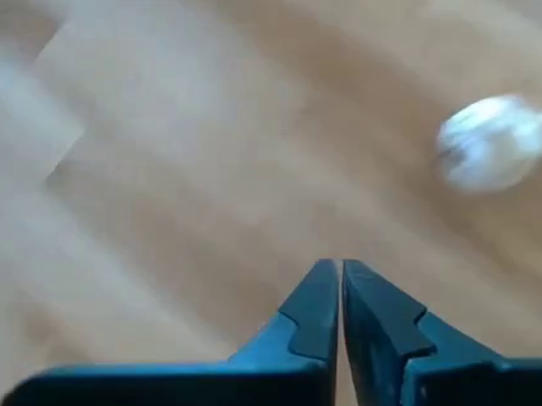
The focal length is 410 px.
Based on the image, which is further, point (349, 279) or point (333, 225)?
point (333, 225)

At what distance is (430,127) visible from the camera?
203 millimetres

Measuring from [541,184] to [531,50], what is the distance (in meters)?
0.070

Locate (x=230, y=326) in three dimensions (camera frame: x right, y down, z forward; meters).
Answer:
(-0.020, 0.061, 0.205)

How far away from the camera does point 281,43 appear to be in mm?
221

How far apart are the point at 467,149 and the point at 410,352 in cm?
13.7

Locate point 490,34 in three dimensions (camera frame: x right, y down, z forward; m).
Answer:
(0.114, -0.088, 0.205)

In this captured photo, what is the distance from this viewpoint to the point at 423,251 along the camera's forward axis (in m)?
0.196

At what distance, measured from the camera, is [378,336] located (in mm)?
69

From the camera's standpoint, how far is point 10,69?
0.243m

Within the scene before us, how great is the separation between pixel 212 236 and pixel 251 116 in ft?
0.216

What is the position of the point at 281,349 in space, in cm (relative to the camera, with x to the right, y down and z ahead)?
(0.2, 2.2, 6.0)

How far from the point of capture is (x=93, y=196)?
225mm

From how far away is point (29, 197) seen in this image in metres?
0.230

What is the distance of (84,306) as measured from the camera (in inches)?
8.56

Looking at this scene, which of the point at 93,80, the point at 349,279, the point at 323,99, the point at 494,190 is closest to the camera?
the point at 349,279

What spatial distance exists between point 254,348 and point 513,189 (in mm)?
181

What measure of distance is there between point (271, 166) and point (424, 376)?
0.167 meters

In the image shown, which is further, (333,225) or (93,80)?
(93,80)

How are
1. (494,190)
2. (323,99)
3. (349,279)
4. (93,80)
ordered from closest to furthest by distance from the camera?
(349,279), (494,190), (323,99), (93,80)

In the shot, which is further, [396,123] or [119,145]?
[119,145]

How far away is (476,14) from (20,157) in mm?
255

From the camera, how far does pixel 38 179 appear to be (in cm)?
23.1
